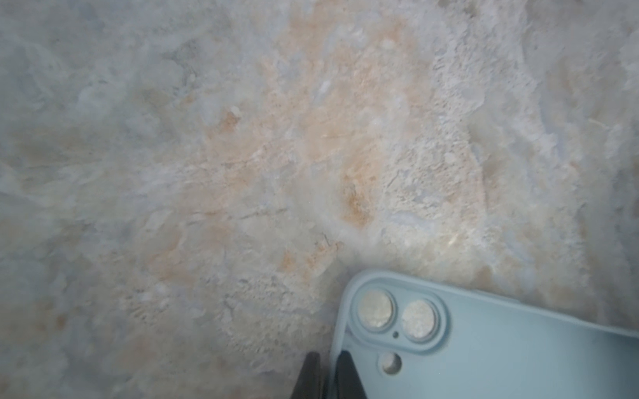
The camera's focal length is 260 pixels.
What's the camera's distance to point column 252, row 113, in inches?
4.4 inches
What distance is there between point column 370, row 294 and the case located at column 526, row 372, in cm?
7.0 centimetres
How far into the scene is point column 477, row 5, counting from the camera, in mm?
127 millimetres
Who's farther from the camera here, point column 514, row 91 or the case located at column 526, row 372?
point column 514, row 91
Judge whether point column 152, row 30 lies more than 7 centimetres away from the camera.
yes
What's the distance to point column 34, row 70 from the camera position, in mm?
112 millimetres
